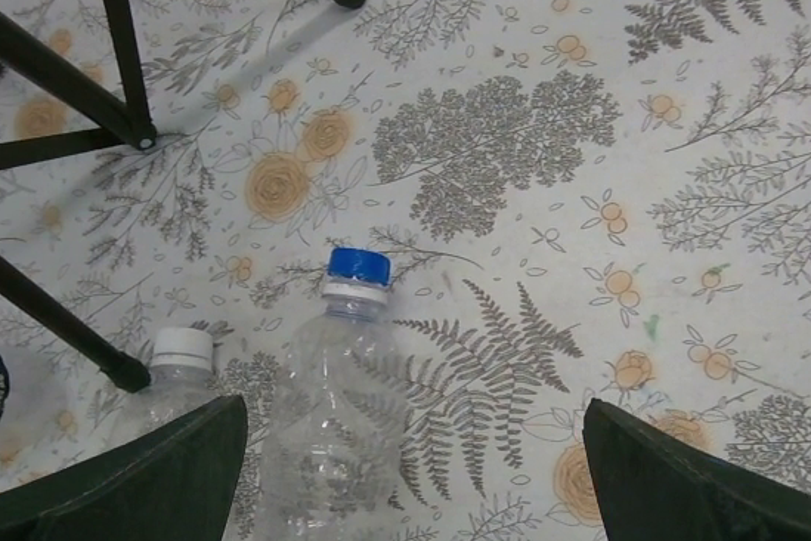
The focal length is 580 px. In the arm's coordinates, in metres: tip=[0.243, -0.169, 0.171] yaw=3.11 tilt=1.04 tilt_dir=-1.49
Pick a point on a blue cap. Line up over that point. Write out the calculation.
Blue cap: pixel (352, 263)
Going straight down, the gripper lands at: (472, 423)
Offset right in the image ≈ -0.051 m
Offset up in the image ≈ 0.073 m
Image right, in the arm's axes = (cos(yaw), sin(yaw)) = (cos(3.11), sin(3.11)) = (-1.000, 0.032)
Image up, in the arm's axes = (-sin(yaw), cos(yaw)) = (-0.032, -1.000)
Move = offset right * image right + offset up * image up = -0.051 * (-1.000, 0.032) + 0.073 * (-0.032, -1.000) = (0.049, -0.075) m
New position = tip + move = (0.243, -0.169) + (0.049, -0.075) = (0.292, -0.244) m
Distance to move = sqrt(0.049^2 + (-0.075)^2) = 0.090 m
Already lined up (within 0.02 m)? 0.090 >= 0.02, so no
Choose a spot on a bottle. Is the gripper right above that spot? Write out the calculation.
Bottle: pixel (325, 519)
Going straight down, the gripper lands at: (472, 423)
Offset right in the image ≈ -0.078 m
Offset up in the image ≈ -0.051 m
Image right, in the arm's axes = (cos(yaw), sin(yaw)) = (cos(3.11), sin(3.11)) = (-1.000, 0.032)
Image up, in the arm's axes = (-sin(yaw), cos(yaw)) = (-0.032, -1.000)
Move = offset right * image right + offset up * image up = -0.078 * (-1.000, 0.032) + (-0.051) * (-0.032, -1.000) = (0.080, 0.049) m
New position = tip + move = (0.243, -0.169) + (0.080, 0.049) = (0.323, -0.120) m
Distance to move = sqrt(0.080^2 + 0.049^2) = 0.094 m
Lined up (within 0.02 m)? 0.094 >= 0.02, so no
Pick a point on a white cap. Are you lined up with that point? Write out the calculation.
White cap: pixel (178, 346)
Going straight down, the gripper lands at: (472, 423)
Offset right in the image ≈ -0.153 m
Offset up in the image ≈ 0.039 m
Image right, in the arm's axes = (cos(yaw), sin(yaw)) = (cos(3.11), sin(3.11)) = (-1.000, 0.032)
Image up, in the arm's axes = (-sin(yaw), cos(yaw)) = (-0.032, -1.000)
Move = offset right * image right + offset up * image up = -0.153 * (-1.000, 0.032) + 0.039 * (-0.032, -1.000) = (0.152, -0.044) m
New position = tip + move = (0.243, -0.169) + (0.152, -0.044) = (0.395, -0.213) m
Distance to move = sqrt(0.152^2 + (-0.044)^2) = 0.158 m
Lined up (within 0.02 m)? 0.158 >= 0.02, so no
